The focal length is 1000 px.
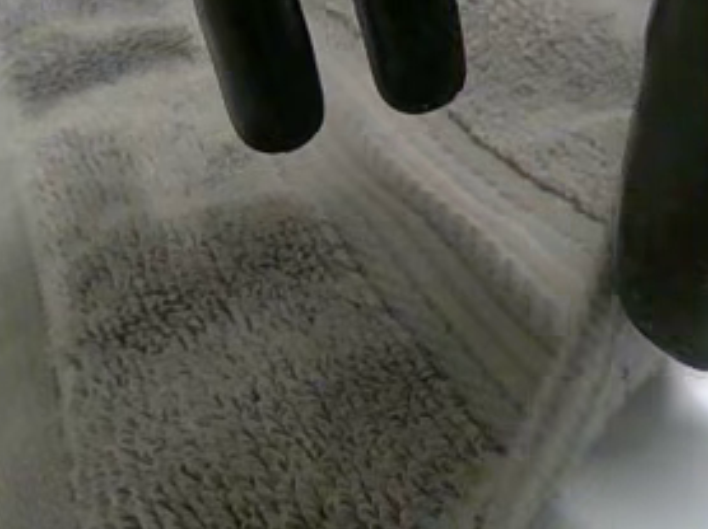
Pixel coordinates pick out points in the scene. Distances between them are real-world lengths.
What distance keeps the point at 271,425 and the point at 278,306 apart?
1.07 inches

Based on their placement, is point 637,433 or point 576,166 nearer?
point 637,433

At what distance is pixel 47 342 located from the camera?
177mm

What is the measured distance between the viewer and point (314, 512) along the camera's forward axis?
0.136 m

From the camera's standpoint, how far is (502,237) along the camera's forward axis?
0.169m

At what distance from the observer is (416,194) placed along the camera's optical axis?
0.612 feet

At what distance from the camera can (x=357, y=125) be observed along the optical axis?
0.702ft

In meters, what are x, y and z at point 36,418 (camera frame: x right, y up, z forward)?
(-0.051, -0.025, 0.163)

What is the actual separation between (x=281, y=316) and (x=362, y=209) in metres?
0.031

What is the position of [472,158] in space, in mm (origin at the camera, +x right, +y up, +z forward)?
(23, 20, 193)

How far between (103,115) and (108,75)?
0.023 metres

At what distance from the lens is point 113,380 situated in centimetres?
16.4

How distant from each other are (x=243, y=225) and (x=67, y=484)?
0.207 ft

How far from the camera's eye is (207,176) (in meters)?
0.211

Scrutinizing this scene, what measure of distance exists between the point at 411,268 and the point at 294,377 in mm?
30

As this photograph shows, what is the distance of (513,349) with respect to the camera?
0.492 feet

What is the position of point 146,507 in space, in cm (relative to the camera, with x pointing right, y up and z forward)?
(-2.9, -3.4, 14.1)

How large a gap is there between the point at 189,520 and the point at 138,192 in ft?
0.296

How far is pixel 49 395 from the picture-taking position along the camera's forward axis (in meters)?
0.167
